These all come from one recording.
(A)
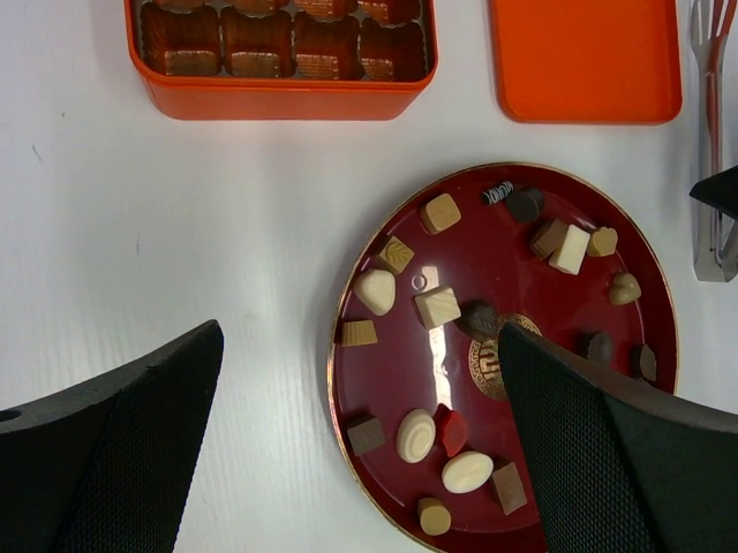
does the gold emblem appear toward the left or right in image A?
Right
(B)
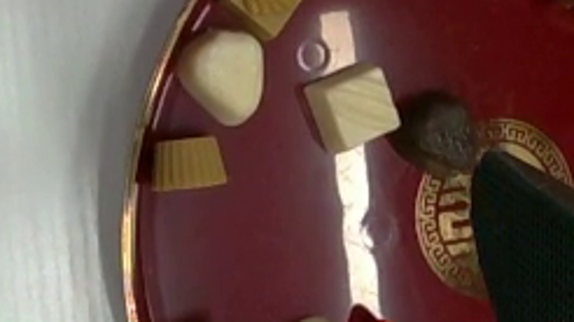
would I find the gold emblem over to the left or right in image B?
Right
